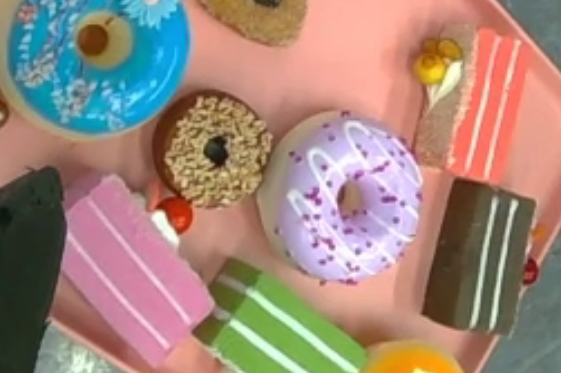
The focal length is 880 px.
Question: Is the blue-glazed toy donut seen at column 90, row 30 farther from the camera than the big toy donut seen at column 338, row 197, or is it the other way around?
Answer: the big toy donut

Question: What is the longest dimension of the chocolate slice seen at column 481, row 251?
Answer: roughly 6.4 cm

Question: Looking at the chocolate slice seen at column 481, row 251, how wide is it?
Answer: roughly 4.1 cm

